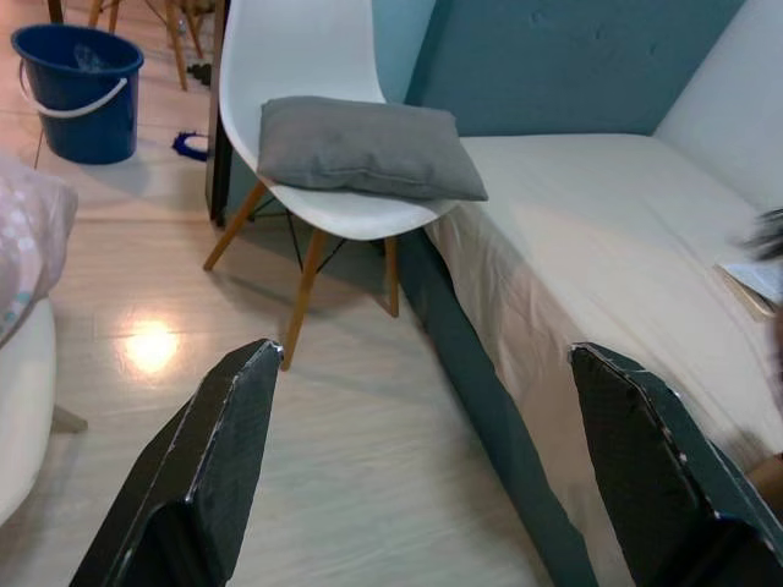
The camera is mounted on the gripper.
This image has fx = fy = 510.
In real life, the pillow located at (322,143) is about 37 centimetres long.
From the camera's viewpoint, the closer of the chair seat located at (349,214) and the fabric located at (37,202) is the fabric.
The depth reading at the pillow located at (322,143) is 83 centimetres.
